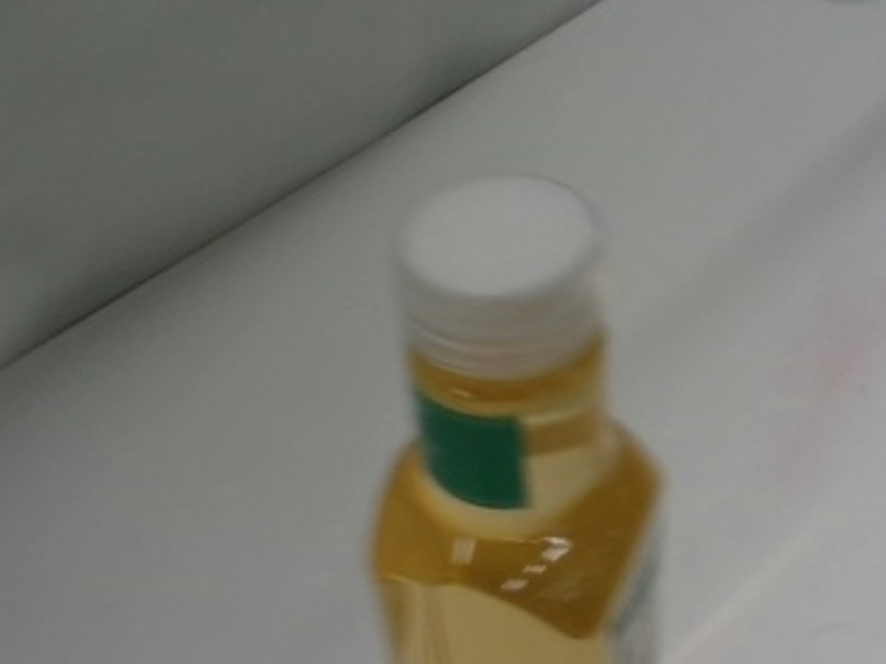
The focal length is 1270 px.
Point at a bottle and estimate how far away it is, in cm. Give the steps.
Location: (518, 527)
Edge pixels: (378, 514), (653, 514)
Apparent span = 653 − 378 = 275 px
Real span ≈ 5.7 cm
Depth = focal length × real span / apparent span = 1270 × 5.7 / 275 = 26.3 cm
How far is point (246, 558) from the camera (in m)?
0.43
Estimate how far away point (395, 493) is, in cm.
26.6
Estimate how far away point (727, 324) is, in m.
0.46
